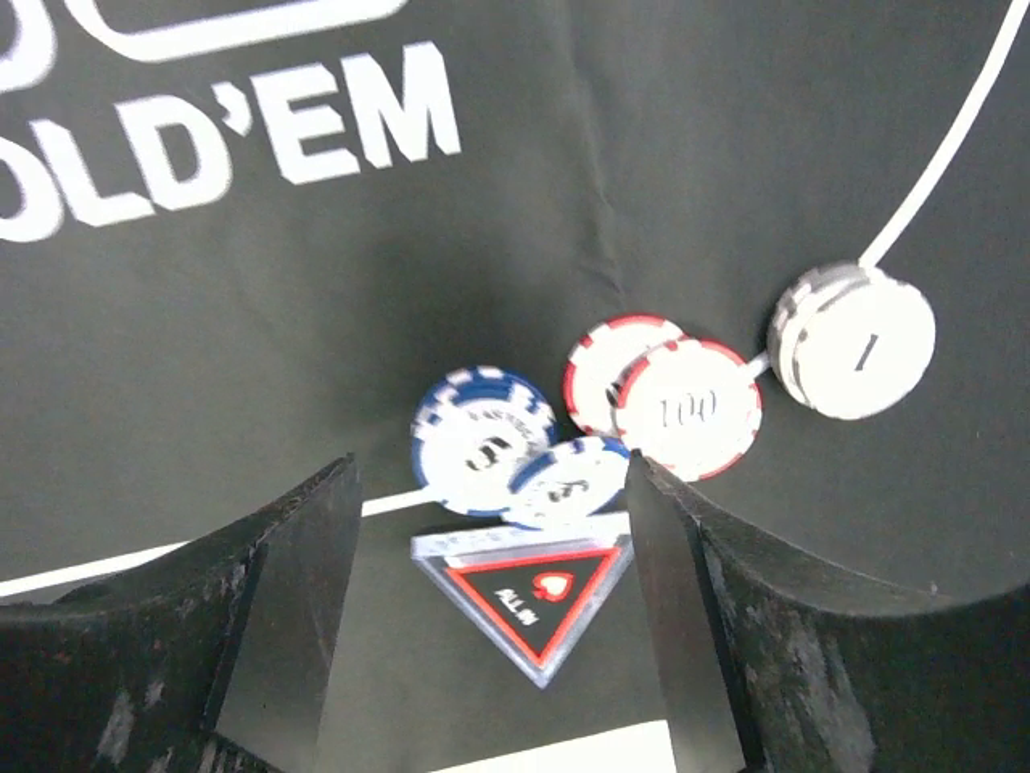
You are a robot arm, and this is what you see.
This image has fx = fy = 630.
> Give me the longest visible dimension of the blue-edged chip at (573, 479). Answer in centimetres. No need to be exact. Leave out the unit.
4
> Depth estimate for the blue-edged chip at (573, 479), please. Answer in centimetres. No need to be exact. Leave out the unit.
18
